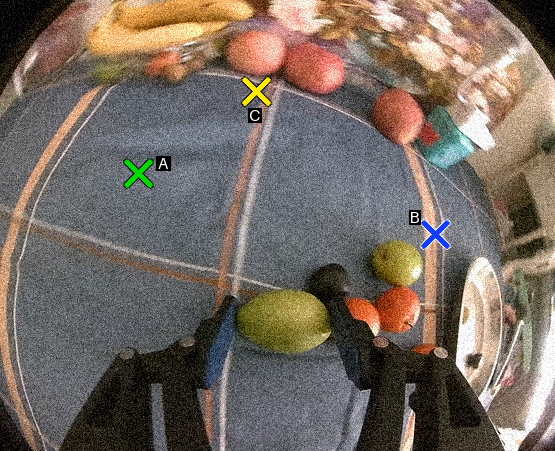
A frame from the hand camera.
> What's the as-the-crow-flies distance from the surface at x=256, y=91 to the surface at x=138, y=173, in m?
0.153
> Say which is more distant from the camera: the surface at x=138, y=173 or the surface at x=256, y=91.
surface at x=256, y=91
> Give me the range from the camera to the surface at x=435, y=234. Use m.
0.212
